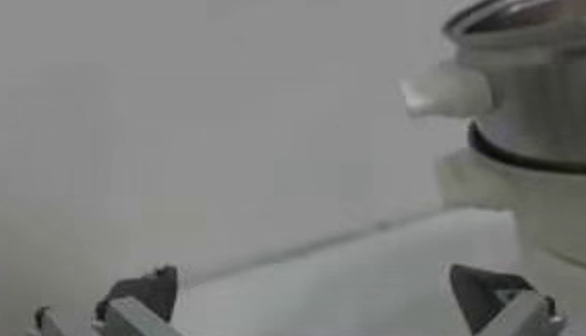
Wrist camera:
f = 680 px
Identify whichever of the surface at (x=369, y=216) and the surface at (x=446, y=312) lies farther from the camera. the surface at (x=369, y=216)
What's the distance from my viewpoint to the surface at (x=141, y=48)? 70.6 cm
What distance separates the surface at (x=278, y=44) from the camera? 70.1 cm
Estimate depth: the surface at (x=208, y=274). 77.0 cm
